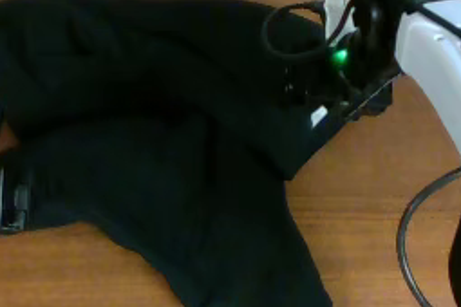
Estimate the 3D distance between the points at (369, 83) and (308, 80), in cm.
6.1
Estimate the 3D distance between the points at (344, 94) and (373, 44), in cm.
12.1
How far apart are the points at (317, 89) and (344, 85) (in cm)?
2.7
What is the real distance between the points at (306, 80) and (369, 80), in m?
0.06
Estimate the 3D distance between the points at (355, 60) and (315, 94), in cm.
5.4
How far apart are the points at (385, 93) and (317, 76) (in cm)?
8.1
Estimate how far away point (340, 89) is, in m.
0.84
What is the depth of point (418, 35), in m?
0.65
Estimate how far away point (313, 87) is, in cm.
83.2
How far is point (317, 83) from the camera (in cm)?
83.5
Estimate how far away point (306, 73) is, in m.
0.83
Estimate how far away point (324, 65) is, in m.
0.84
